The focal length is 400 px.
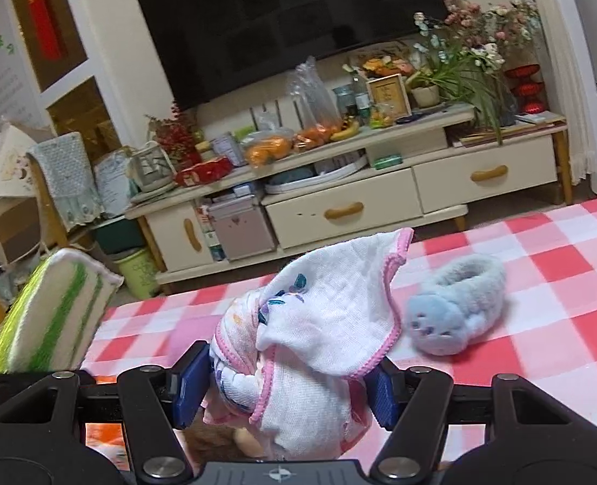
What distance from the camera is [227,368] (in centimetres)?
11.8

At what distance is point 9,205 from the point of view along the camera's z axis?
1.455 m

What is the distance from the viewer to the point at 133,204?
1624mm

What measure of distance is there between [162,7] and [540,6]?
4.813 ft

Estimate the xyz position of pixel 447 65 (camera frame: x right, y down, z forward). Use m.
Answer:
(0.542, -0.643, 1.292)

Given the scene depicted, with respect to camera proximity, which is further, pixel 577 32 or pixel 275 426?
pixel 577 32

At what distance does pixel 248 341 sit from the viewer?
11.6 centimetres

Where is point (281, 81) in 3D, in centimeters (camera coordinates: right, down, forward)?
(-6.8, -65.4, 154.9)

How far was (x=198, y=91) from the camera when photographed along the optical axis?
5.162 ft

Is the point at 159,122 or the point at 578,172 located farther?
the point at 159,122

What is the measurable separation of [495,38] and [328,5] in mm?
633

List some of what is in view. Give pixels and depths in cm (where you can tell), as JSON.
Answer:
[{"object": "red-and-white checked table", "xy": [577, 247], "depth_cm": 33.9}, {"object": "pale blue fluffy slipper", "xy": [458, 311], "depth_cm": 27.0}, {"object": "brown plush toy", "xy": [220, 444]}]

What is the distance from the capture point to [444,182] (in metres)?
1.298

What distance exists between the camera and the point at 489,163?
4.085ft

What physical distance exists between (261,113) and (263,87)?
0.111 m

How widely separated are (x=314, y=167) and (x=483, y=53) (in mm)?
749

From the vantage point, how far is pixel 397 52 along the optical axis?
4.658ft
